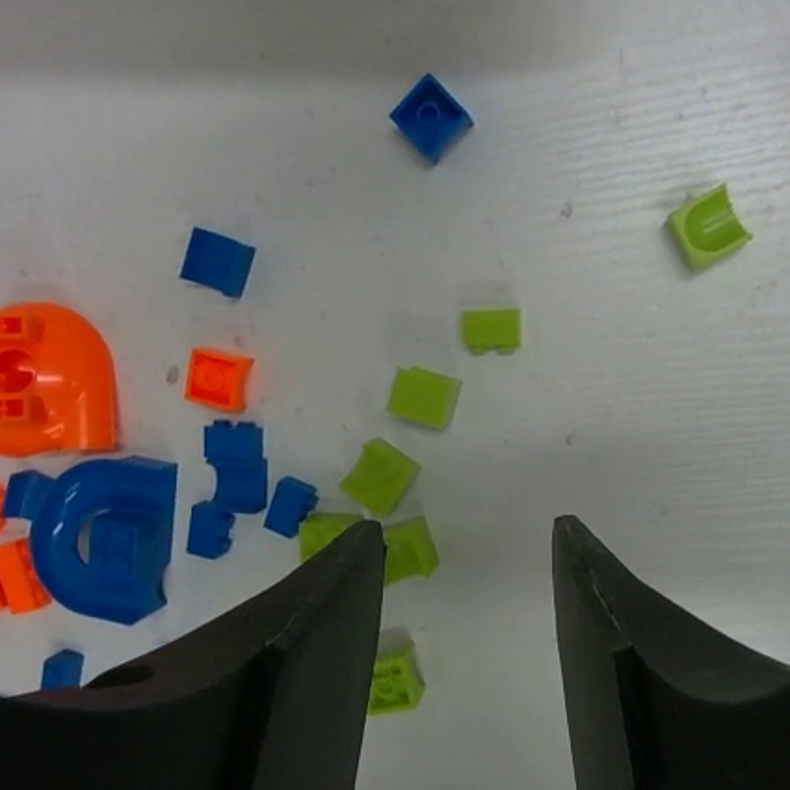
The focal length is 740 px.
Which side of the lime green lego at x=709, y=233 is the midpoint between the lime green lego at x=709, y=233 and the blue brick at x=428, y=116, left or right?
left
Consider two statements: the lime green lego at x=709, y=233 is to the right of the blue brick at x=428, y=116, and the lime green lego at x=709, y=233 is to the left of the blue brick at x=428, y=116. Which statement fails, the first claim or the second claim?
the second claim
